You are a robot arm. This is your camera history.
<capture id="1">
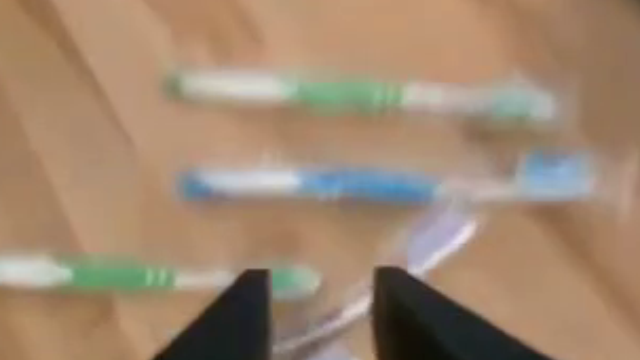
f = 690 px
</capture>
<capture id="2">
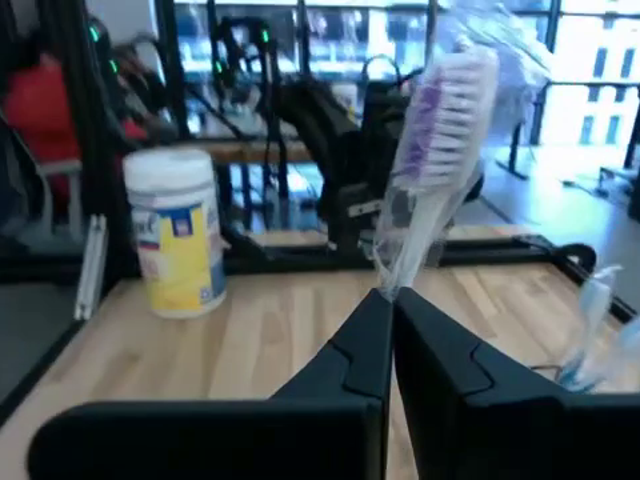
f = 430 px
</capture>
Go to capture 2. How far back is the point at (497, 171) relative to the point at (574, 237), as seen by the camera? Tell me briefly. Roughly 1.453 meters farther from the camera.
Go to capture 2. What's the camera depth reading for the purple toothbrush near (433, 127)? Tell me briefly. Around 0.104 meters.
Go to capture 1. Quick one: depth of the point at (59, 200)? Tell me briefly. Estimated at 0.334 meters.
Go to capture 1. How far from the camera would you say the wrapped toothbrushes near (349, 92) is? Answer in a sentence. It's roughly 0.329 meters from the lens.
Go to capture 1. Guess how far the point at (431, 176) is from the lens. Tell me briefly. Somewhere near 0.309 meters.
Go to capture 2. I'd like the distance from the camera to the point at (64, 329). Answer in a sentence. It's roughly 0.586 meters from the lens.
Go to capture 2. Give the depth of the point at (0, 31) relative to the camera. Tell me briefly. 3.098 meters.
